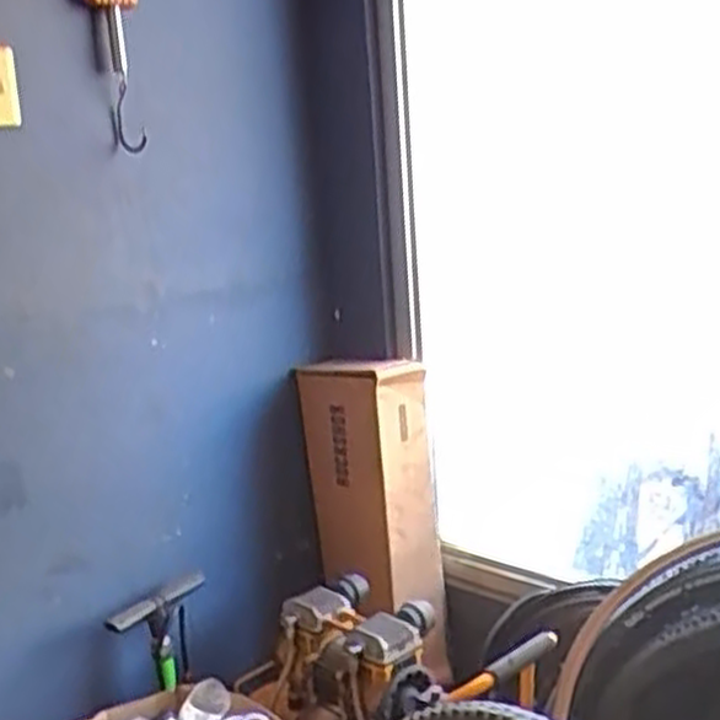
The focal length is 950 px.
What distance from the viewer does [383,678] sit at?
152.7 centimetres

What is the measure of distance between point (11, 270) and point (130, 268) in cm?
20.8

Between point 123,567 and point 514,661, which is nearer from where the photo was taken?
point 514,661

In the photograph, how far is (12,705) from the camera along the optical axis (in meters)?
1.453

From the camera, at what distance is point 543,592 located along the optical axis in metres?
1.696

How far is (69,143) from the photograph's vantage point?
59.71 inches

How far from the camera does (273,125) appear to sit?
1694mm

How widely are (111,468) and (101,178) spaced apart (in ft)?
1.610

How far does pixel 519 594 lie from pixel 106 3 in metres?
1.225

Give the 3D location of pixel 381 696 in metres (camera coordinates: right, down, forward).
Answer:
(0.034, 0.536, 1.515)

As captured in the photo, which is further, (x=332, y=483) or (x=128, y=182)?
(x=332, y=483)

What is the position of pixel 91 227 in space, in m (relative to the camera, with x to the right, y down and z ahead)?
(-0.444, -0.219, 1.563)

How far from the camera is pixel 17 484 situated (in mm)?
1476

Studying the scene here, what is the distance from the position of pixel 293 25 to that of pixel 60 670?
4.229 ft

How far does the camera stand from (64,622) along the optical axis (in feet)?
4.962

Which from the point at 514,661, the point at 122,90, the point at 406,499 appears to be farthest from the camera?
the point at 406,499

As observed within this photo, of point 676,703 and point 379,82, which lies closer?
point 676,703

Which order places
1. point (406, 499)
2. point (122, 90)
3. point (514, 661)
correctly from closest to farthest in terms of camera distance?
point (514, 661) < point (122, 90) < point (406, 499)

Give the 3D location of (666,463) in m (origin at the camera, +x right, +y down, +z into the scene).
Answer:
(0.536, 0.182, 1.680)

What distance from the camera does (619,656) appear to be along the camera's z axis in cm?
141.5

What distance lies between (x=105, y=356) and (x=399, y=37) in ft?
2.624

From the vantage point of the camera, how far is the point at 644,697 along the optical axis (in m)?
1.422

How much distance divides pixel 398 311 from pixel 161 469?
591 millimetres
